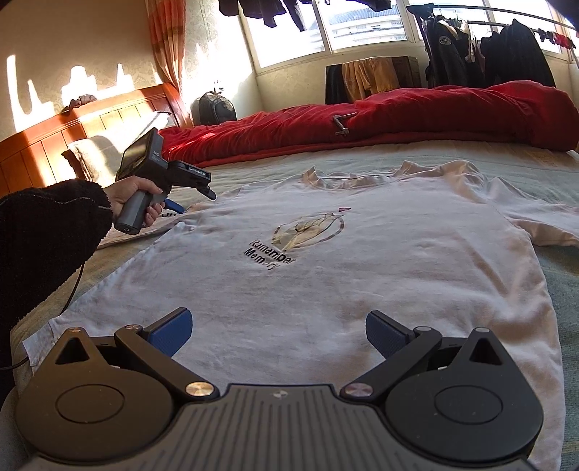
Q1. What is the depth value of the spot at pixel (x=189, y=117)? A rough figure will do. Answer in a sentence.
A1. Measured from the camera, the spot at pixel (x=189, y=117) is 65in away.

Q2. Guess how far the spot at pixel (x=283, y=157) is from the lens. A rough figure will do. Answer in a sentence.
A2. The photo places the spot at pixel (x=283, y=157) at a depth of 30in.

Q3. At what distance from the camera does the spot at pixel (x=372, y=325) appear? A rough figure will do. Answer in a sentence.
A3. The camera is separated from the spot at pixel (x=372, y=325) by 5in.

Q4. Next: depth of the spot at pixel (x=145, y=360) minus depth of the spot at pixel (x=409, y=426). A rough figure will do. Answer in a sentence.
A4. With the spot at pixel (x=409, y=426) set to zero depth, the spot at pixel (x=145, y=360) sits at 1in.

